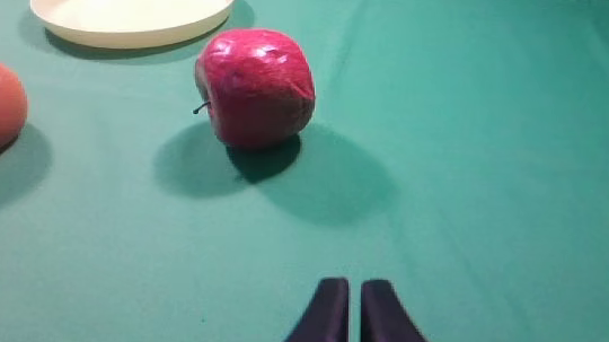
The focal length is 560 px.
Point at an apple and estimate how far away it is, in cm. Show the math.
Pixel: (254, 87)
Endpoints: (237, 29), (277, 145)
Apparent span = √((277 − 237)² + (145 − 29)²) = 123 px
Real span ≈ 7.9 cm
Distance = focal length × real span ÷ apparent span = 560 × 7.9 ÷ 123 = 36.0 cm
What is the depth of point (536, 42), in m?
0.535
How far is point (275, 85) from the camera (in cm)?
34.2
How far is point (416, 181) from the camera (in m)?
0.367
